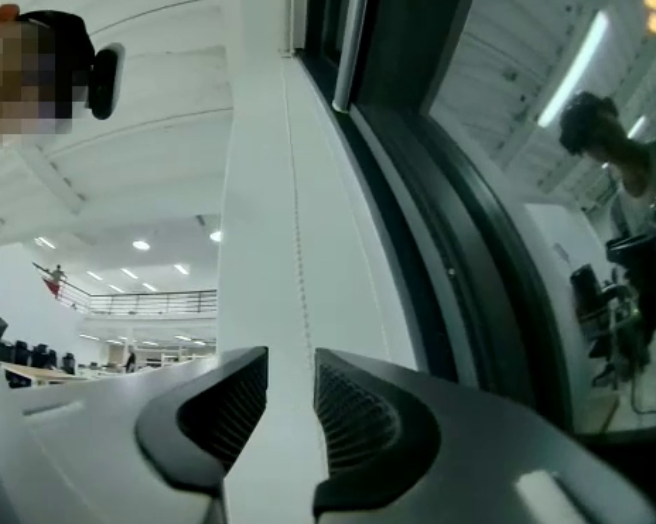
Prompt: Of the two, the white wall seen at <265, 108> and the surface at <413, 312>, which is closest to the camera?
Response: The surface at <413, 312>.

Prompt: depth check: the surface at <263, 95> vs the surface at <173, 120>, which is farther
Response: The surface at <173, 120>.

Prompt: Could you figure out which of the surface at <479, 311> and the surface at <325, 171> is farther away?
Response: The surface at <325, 171>.

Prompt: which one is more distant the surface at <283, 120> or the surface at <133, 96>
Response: The surface at <133, 96>.

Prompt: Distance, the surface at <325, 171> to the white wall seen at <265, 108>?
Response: 28.6cm.

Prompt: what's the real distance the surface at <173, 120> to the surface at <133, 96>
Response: 31.3cm.

